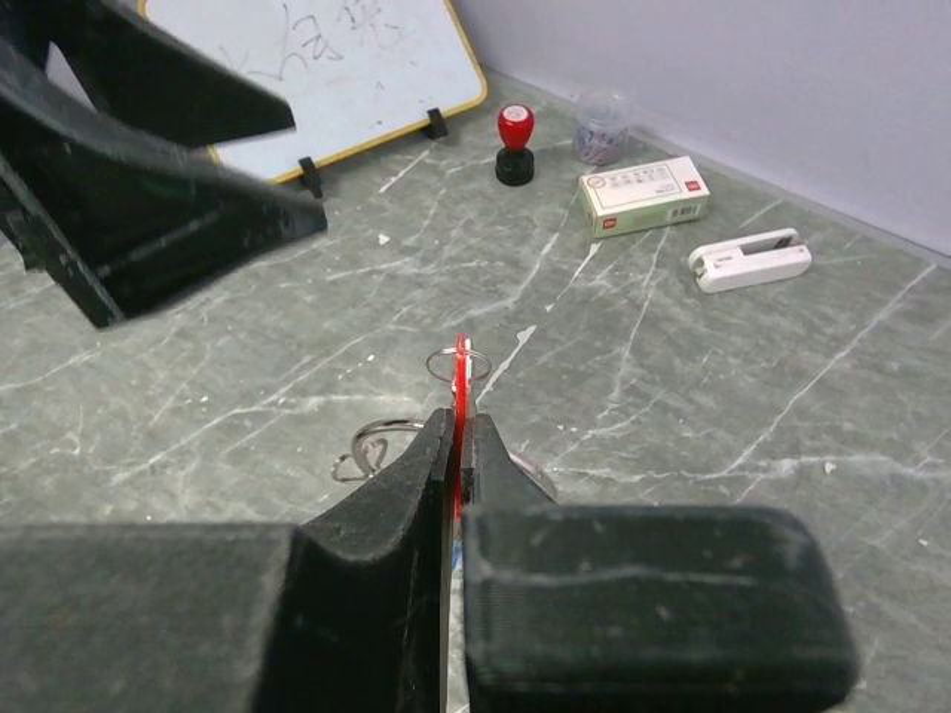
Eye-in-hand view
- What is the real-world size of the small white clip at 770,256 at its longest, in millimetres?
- around 103 millimetres
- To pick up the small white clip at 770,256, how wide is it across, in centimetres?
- around 4.4 centimetres
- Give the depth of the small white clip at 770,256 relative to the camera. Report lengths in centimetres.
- around 51.9 centimetres
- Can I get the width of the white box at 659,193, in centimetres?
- around 6.0 centimetres
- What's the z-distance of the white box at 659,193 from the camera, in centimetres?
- around 54.8 centimetres
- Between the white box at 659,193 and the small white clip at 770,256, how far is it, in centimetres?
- around 11.5 centimetres
